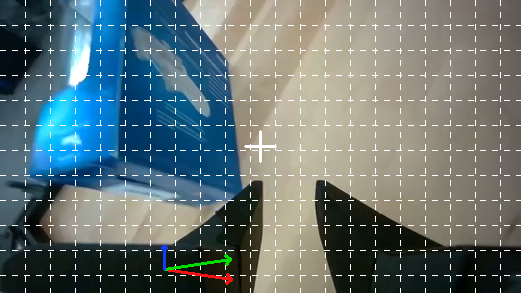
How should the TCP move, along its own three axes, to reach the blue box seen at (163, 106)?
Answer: Left by 0.085 m; up by 0.019 m; forward by 0.098 m.
